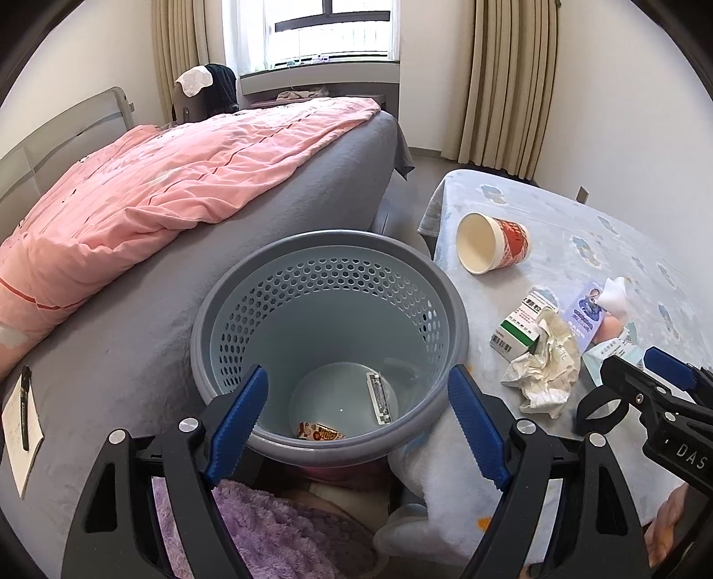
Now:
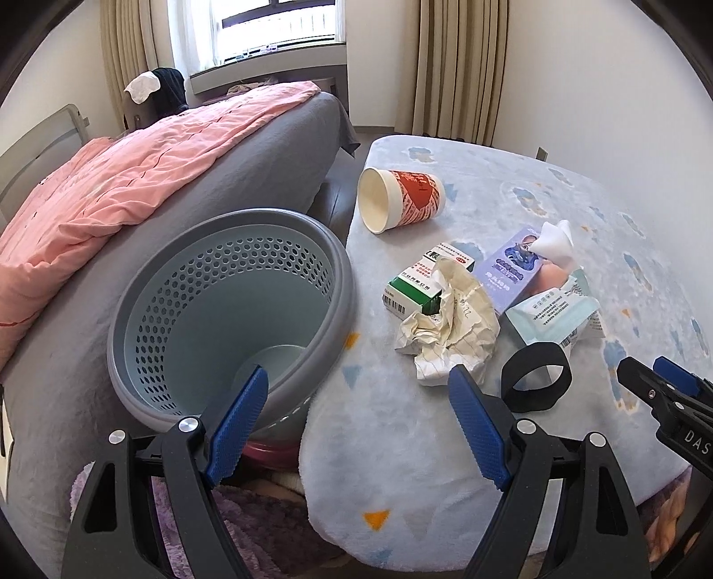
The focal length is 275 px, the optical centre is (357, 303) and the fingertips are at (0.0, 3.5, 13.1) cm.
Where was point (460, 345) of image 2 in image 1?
[556, 382]
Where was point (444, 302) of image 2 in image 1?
[549, 346]
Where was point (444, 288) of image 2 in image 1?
[548, 334]
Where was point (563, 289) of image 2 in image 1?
[620, 339]
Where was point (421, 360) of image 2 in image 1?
[530, 393]
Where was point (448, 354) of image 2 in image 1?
[548, 388]
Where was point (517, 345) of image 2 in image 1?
[585, 382]
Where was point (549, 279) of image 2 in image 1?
[610, 329]
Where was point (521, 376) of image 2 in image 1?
[593, 410]
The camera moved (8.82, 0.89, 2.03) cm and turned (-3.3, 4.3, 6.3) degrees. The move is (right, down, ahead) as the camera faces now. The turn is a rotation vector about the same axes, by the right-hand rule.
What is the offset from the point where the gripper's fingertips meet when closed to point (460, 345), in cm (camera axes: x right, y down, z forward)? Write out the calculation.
In image 1: (556, 382)
Lens distortion: too large to triangulate
Depth ≈ 17.2 cm
Right of the camera ≈ 6.8 cm
Down from the camera ≈ 2.8 cm
Offset = (right, down, depth) - fingertips = (6.8, 2.8, 17.2) - (0.0, 3.5, 13.1) = (6.8, -0.7, 4.1) cm
Would the fingertips close on that exact spot? no
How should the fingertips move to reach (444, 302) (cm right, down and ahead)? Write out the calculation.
In image 1: (549, 346)
Lens distortion: too large to triangulate
Depth ≈ 17.8 cm
Right of the camera ≈ 5.8 cm
Down from the camera ≈ -0.1 cm
Offset = (right, down, depth) - fingertips = (5.8, -0.1, 17.8) - (0.0, 3.5, 13.1) = (5.8, -3.6, 4.7) cm
Would the fingertips close on that exact spot? no
